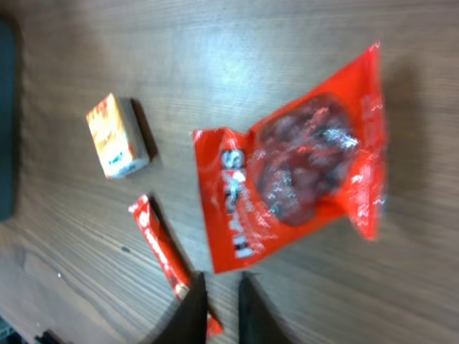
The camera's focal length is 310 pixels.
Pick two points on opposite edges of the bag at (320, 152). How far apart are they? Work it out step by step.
True size ≈ 13.2 cm
Opposite edges: (199, 179), (386, 138)
Apparent size = √((386 - 199)² + (179 - 138)²) = 191 px
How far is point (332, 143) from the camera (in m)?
0.182
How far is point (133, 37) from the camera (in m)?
0.316
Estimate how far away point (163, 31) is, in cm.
29.4
